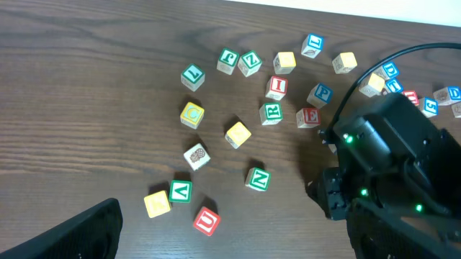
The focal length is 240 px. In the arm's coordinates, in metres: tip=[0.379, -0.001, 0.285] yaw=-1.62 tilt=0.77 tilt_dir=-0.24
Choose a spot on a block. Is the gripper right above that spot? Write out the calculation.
Block: at (155, 201)
Where the gripper would land: (199, 203)
Offset right in the image ≈ -0.062 m
Offset up in the image ≈ 0.003 m
Image right, in the arm's axes = (cos(yaw), sin(yaw)) = (cos(-1.62), sin(-1.62)) = (-0.049, -0.999)
Image up, in the arm's axes = (-sin(yaw), cos(yaw)) = (0.999, -0.049)
Move = offset right × image right + offset up × image up = -0.062 × (-0.049, -0.999) + 0.003 × (0.999, -0.049) = (0.006, 0.062) m
New position = tip + move = (0.379, -0.001) + (0.006, 0.062) = (0.385, 0.061) m
Distance to move = √(0.006² + 0.062²) = 0.062 m
Lined up (within 0.02 m)? 0.062 ≥ 0.02, so no
